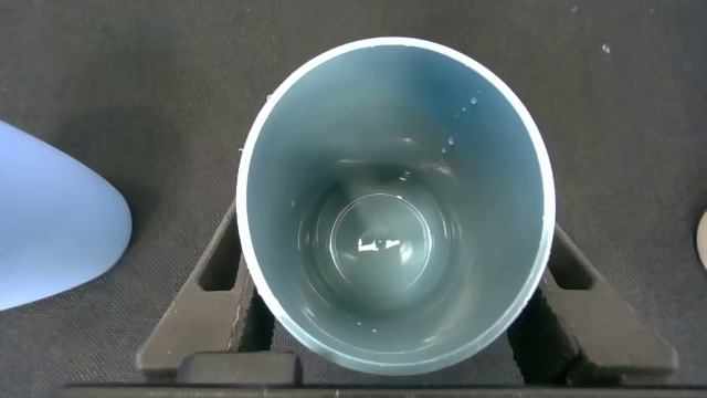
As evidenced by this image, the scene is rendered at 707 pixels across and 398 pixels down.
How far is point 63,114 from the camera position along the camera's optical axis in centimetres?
19.5

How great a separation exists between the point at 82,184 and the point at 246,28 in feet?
0.39

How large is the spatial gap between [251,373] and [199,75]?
177mm

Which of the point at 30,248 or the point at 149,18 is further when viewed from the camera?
the point at 149,18

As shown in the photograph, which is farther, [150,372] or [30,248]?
[30,248]

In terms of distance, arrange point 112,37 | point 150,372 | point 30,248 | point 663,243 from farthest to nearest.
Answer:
point 112,37, point 663,243, point 30,248, point 150,372

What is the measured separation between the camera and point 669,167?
0.17 meters

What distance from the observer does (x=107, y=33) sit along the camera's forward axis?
20.4 cm

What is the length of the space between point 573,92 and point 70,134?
10.57 inches

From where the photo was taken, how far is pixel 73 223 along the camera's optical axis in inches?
5.40

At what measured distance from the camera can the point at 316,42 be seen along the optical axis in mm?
196

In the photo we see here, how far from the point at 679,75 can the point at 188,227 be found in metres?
0.26

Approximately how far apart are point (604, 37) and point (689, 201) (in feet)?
0.30

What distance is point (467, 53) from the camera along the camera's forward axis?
0.19 m

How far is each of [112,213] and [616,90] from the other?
254mm

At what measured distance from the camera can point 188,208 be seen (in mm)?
182

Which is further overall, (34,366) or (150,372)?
(34,366)

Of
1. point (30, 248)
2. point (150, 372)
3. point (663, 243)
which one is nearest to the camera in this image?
point (150, 372)

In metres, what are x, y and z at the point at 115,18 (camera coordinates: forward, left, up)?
(0.206, 0.135, 0.105)

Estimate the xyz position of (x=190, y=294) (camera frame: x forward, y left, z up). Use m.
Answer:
(0.080, 0.035, -0.022)

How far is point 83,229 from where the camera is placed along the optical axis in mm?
143

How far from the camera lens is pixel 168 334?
0.07m

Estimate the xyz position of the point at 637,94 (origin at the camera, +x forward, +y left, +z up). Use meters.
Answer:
(0.178, -0.147, 0.052)
